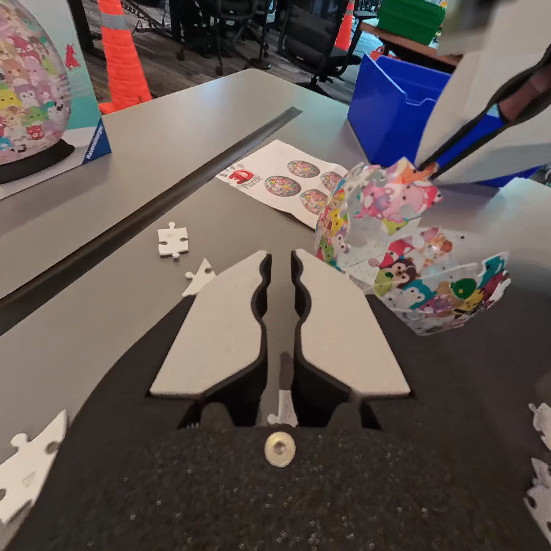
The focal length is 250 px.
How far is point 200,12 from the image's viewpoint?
2.522m

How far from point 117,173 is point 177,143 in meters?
0.095

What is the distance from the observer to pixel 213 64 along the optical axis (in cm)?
249.3

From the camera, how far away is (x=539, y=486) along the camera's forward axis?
16.3 cm

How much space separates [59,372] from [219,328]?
140 millimetres

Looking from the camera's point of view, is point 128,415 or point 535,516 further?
point 535,516

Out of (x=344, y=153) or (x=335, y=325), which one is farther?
(x=344, y=153)

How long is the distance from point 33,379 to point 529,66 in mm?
270

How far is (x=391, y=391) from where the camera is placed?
6.2cm

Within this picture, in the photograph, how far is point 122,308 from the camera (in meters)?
0.188

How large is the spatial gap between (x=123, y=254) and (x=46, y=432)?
125mm

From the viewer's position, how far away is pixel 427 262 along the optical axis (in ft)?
0.408

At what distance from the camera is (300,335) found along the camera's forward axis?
7.8 centimetres

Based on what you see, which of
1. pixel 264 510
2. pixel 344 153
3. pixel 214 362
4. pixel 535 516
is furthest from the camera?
pixel 344 153

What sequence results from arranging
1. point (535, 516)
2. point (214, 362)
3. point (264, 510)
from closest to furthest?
point (264, 510), point (214, 362), point (535, 516)

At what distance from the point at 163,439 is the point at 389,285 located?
12.2 cm

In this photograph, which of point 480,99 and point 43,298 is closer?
point 480,99

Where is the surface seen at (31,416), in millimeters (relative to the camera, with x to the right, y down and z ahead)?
(-130, 75, 143)

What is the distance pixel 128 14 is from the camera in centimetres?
278.5

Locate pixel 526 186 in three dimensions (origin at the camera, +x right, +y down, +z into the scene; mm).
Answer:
(491, -173, 475)

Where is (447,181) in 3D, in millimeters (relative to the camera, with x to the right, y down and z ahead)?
(70, -38, 100)

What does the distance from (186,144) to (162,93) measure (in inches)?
82.16

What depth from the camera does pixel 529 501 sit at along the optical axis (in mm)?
157
